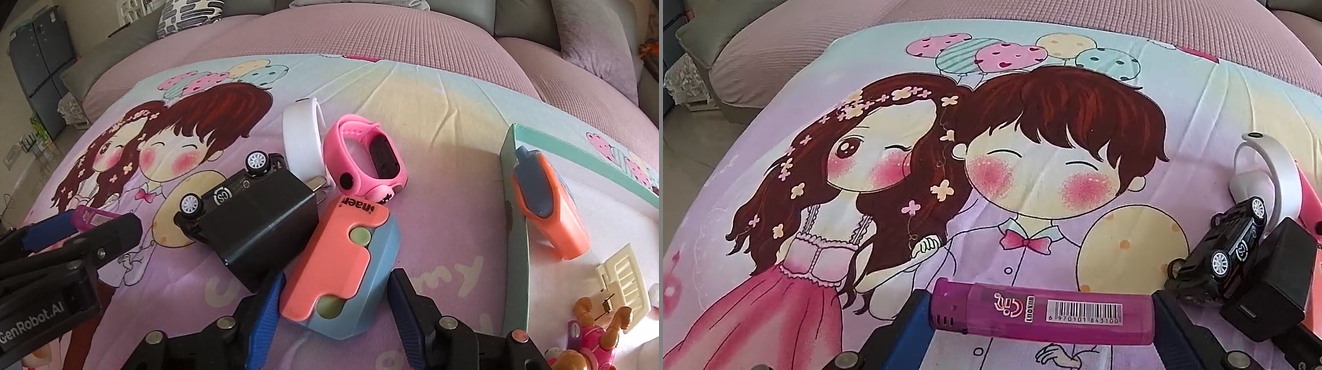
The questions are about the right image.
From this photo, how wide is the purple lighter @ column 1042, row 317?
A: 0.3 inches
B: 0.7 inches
B

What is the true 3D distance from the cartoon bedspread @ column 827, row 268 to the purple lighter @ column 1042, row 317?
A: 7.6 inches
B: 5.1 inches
B

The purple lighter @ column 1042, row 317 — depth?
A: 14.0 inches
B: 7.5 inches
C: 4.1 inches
C

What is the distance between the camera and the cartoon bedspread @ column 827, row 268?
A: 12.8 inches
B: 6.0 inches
B

